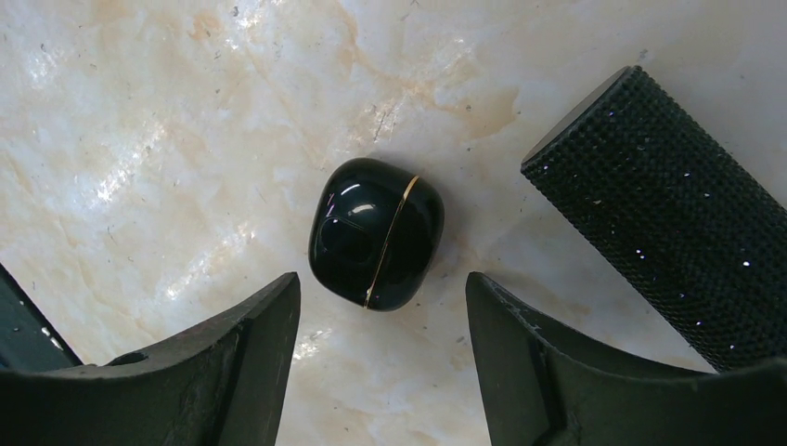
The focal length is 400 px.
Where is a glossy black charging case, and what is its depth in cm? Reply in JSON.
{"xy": [378, 218], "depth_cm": 13.2}
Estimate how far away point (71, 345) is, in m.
0.244
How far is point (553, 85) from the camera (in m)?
0.126
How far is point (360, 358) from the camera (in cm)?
18.1
